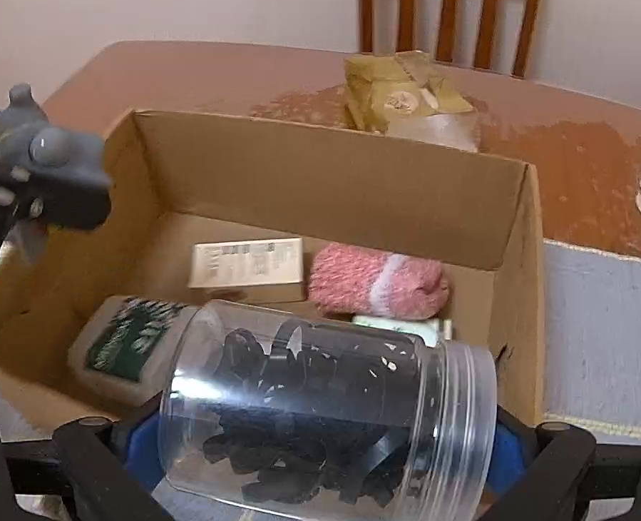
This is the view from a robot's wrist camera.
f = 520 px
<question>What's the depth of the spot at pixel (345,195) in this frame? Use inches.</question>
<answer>14.2</answer>
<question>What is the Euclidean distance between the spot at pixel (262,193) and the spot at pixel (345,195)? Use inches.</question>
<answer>2.4</answer>
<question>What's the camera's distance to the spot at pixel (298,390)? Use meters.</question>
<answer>0.109</answer>
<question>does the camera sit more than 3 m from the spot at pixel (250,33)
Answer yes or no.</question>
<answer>No.</answer>
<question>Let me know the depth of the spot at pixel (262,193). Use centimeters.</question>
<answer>37.8</answer>
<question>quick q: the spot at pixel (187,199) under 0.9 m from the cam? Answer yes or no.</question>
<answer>Yes.</answer>
